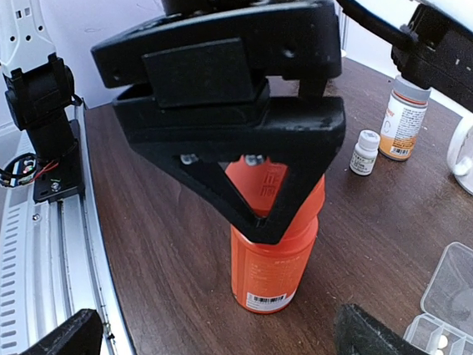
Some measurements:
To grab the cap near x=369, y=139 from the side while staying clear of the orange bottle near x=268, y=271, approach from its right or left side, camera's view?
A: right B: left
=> A
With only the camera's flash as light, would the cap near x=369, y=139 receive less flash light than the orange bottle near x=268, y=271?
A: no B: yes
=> B
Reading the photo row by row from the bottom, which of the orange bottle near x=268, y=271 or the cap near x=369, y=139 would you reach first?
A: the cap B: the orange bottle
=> B
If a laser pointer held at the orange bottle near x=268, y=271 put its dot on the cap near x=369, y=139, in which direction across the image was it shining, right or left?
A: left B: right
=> B
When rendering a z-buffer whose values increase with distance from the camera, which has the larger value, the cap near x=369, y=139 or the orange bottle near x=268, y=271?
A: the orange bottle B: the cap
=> B
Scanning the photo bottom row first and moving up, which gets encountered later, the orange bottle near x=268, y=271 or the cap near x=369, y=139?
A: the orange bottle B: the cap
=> B
